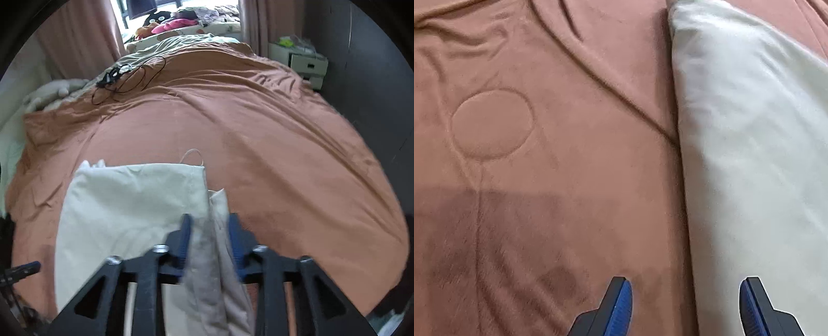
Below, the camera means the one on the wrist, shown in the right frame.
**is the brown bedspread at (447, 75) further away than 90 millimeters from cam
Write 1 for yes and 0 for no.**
1

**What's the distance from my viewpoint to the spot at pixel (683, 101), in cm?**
20.5 centimeters

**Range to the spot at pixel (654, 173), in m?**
0.206 meters

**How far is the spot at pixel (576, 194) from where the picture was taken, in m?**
0.187 meters

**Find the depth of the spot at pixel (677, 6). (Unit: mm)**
242 millimeters

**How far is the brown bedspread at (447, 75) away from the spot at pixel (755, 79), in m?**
0.213 meters

